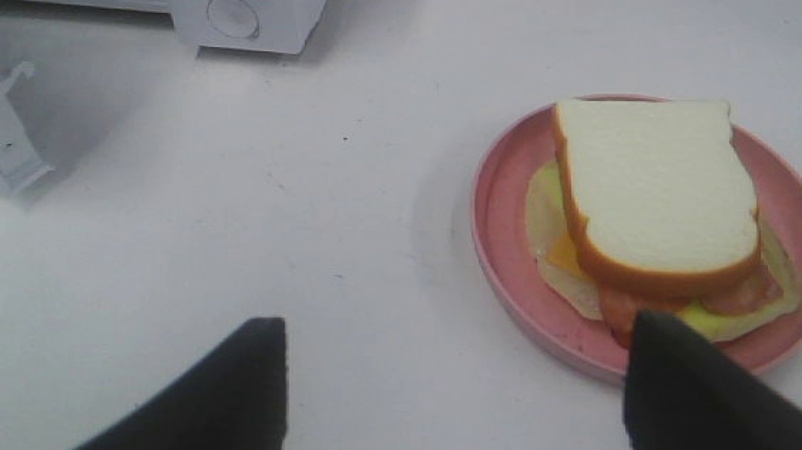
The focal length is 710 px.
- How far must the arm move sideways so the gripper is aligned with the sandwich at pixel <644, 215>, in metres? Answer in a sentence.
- Measured left/right from the fingertips, the sandwich at pixel <644, 215> sits 0.108 metres right.
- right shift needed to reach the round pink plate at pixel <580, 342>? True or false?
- True.
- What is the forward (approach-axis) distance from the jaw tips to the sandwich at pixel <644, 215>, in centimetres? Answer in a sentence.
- To be level with the sandwich at pixel <644, 215>, the gripper must still advance 25.2 centimetres.
